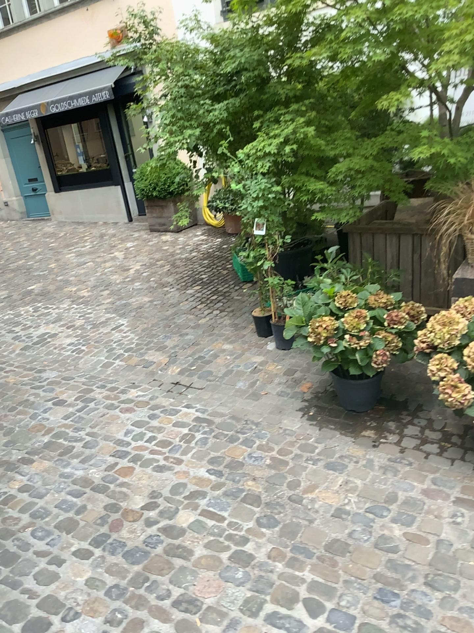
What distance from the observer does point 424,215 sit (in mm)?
4227

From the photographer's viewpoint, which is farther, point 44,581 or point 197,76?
point 197,76

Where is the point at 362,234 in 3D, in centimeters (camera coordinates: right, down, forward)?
(101, -59, 419)

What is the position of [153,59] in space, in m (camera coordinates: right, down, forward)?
(-0.66, -1.99, 4.19)

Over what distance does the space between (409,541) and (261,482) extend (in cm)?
71

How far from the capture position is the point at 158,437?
116 inches

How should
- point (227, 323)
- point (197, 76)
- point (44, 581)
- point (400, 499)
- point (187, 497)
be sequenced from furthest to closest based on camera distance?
point (227, 323) > point (197, 76) > point (187, 497) > point (400, 499) > point (44, 581)

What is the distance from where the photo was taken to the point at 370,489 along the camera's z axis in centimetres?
235

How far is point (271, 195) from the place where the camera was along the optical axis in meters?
3.68

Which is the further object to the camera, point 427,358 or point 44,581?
point 427,358

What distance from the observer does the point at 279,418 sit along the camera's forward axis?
9.91 feet

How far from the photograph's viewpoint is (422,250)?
3969 millimetres

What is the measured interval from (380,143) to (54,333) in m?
3.21

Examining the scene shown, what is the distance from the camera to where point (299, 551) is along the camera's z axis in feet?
6.74

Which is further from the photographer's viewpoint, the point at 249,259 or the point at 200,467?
the point at 249,259

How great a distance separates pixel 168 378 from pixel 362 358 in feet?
4.79

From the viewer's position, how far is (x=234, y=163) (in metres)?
3.87

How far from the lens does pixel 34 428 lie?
3221 mm

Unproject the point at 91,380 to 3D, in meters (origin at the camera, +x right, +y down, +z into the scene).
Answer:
(-1.03, 0.51, 3.76)

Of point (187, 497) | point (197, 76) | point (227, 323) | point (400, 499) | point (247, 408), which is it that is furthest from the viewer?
point (227, 323)

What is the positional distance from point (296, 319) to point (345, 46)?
1.47 metres

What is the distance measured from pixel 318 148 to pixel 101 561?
2.90 meters

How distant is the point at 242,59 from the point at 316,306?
1988mm
